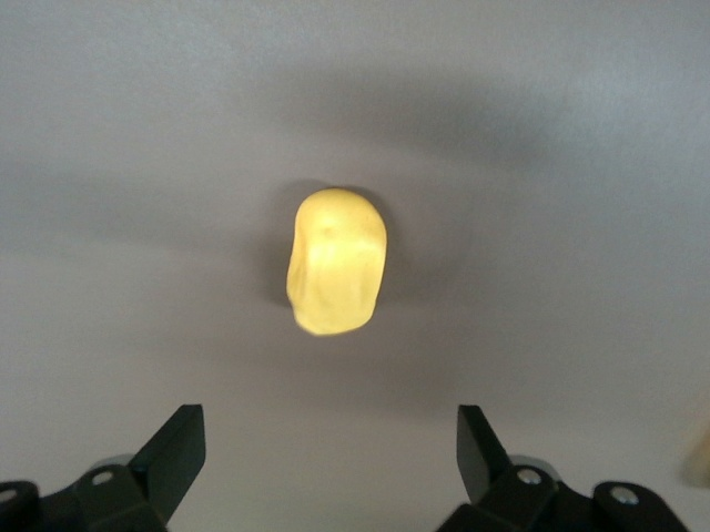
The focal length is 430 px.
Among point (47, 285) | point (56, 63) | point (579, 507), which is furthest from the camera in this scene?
point (47, 285)

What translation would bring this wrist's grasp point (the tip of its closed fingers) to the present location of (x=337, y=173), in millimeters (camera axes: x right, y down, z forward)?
(-2, -120, 91)

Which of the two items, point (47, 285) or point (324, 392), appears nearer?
point (47, 285)

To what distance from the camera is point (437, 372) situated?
0.328 meters

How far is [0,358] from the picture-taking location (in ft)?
0.975

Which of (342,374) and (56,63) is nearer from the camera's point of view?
(56,63)

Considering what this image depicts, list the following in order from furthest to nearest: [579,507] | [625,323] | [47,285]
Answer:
[625,323] > [47,285] > [579,507]

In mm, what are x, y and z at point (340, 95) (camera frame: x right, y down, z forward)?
(-10, -96, 236)

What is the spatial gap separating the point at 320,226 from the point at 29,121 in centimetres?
17.1

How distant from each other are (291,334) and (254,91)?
160 mm

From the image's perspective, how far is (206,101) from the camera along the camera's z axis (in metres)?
0.233

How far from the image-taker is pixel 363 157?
25.2 cm

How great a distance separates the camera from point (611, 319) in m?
0.317

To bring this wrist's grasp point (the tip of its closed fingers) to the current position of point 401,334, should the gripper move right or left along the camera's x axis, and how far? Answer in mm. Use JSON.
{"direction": "right", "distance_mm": 41}

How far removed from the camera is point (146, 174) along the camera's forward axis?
0.248m

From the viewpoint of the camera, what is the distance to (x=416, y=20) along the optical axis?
0.223 meters

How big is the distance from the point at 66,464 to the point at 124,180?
0.254 meters

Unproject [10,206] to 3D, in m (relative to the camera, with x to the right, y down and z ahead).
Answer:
(-0.204, -0.038, 0.251)

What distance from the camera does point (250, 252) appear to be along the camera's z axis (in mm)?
274

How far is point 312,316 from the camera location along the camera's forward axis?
23.6cm

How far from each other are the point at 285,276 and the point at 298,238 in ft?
0.238

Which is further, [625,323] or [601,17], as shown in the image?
[625,323]

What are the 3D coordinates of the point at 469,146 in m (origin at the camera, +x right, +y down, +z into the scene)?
(0.066, -0.073, 0.254)

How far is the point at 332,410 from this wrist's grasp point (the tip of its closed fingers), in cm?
18.0

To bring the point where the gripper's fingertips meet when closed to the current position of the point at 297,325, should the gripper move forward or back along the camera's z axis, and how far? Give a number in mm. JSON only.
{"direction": "forward", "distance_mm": 137}

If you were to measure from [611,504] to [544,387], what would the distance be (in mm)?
270

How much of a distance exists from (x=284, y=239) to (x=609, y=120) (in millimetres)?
208
